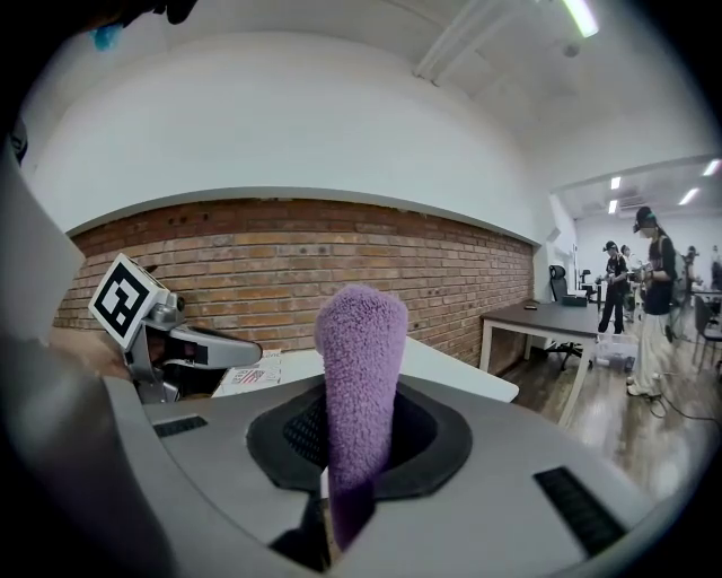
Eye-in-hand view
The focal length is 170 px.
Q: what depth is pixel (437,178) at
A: I'd estimate 83.2 cm.
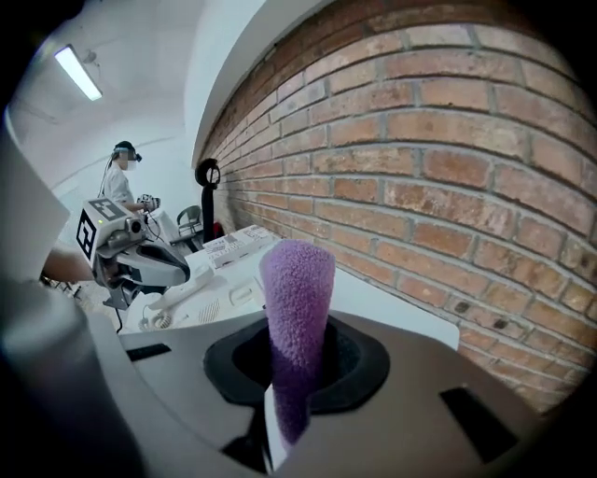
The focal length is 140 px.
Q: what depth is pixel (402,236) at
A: I'd estimate 24.1 cm.
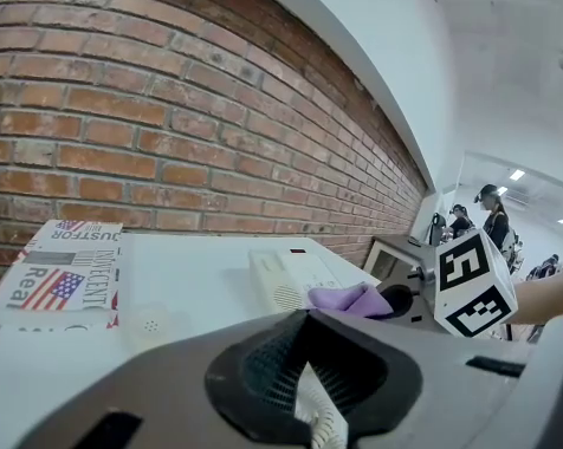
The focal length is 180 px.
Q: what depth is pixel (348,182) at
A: I'd estimate 81.3 cm.
